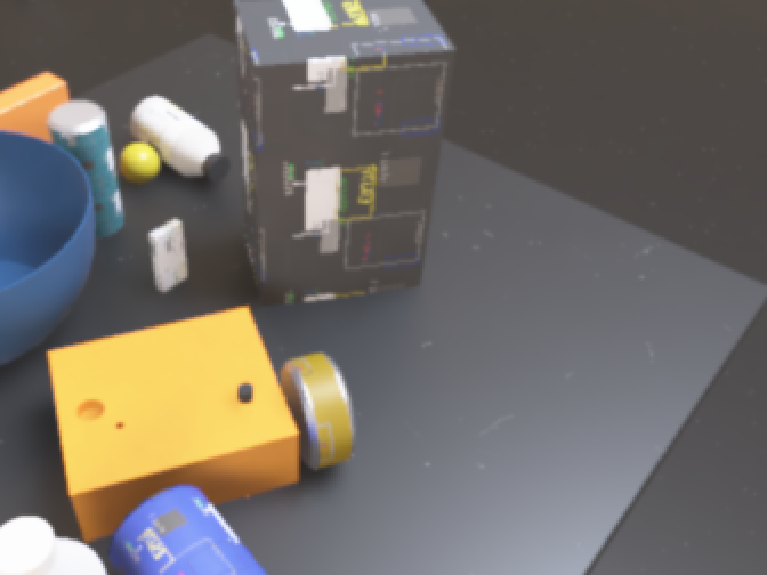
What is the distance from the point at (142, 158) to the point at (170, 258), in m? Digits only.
0.166

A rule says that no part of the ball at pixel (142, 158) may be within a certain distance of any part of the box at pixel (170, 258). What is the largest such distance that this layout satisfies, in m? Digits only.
0.143

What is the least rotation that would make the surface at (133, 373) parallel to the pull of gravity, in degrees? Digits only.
90

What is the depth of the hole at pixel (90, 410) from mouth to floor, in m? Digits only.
0.011

